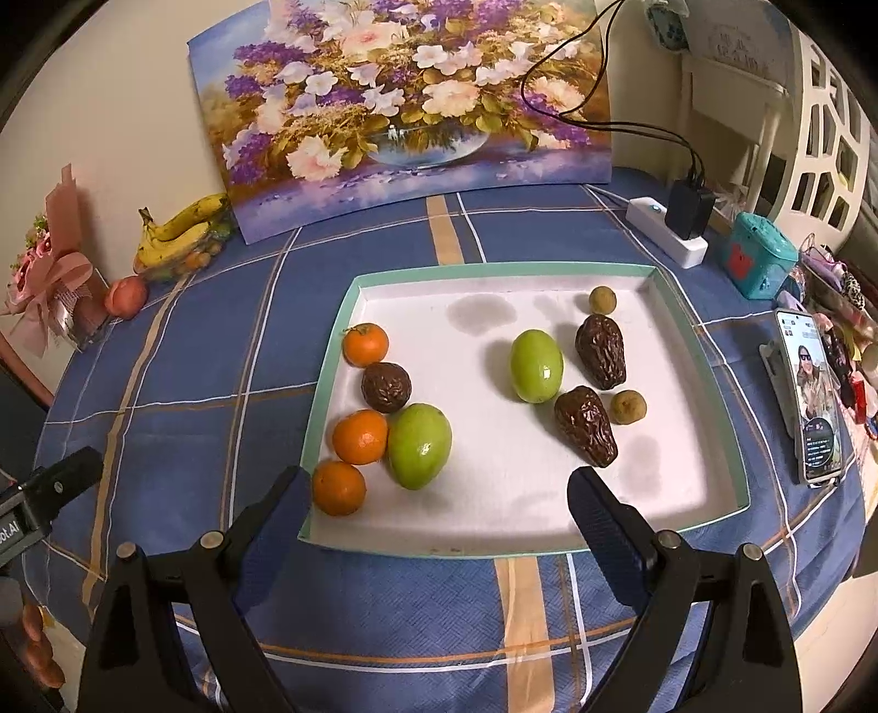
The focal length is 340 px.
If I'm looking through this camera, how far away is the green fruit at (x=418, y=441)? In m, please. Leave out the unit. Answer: 0.195
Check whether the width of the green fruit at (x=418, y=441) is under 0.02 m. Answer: No.
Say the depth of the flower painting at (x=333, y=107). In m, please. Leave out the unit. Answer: 0.327
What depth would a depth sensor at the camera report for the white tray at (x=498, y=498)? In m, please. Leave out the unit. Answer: 0.199
